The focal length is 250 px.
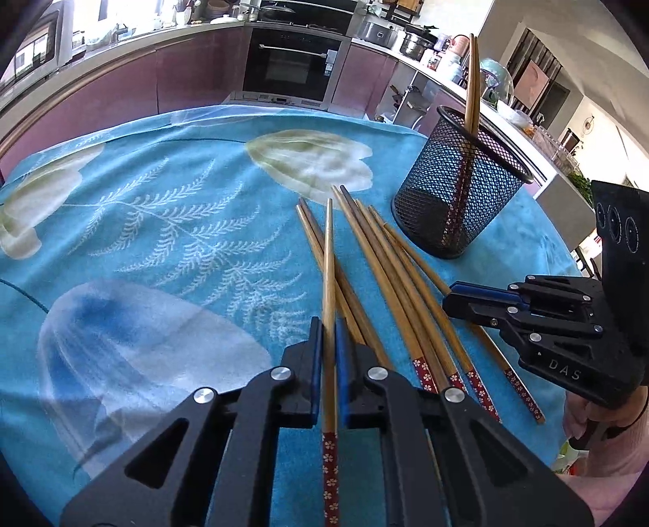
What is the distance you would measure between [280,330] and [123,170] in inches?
7.64

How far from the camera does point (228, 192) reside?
6.66 inches

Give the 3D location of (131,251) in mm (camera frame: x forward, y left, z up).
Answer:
(122, 123, 7)

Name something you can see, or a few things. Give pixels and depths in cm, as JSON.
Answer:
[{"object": "single chopstick", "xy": [329, 284], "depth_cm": 13.8}, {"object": "oven", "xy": [290, 67], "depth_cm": 167.0}, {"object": "blue tablecloth", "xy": [162, 227], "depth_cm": 13.7}]

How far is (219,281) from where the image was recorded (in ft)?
0.430

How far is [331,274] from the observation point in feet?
0.469

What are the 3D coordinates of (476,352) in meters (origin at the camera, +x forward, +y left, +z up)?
(0.148, -0.108, -0.065)

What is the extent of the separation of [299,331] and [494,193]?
0.506 feet

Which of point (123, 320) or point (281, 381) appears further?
point (123, 320)

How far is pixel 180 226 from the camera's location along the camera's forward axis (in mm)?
143

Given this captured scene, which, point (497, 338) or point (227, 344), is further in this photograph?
point (497, 338)

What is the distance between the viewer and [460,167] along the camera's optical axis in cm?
14.0

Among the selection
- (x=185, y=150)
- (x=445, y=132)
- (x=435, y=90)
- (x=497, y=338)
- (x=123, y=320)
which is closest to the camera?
(x=123, y=320)

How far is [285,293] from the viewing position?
0.456 feet

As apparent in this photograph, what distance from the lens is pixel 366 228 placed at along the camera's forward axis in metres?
0.182

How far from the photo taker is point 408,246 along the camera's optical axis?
183 millimetres

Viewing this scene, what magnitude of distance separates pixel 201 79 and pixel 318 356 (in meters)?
1.648

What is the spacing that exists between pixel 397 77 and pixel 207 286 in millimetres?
2070
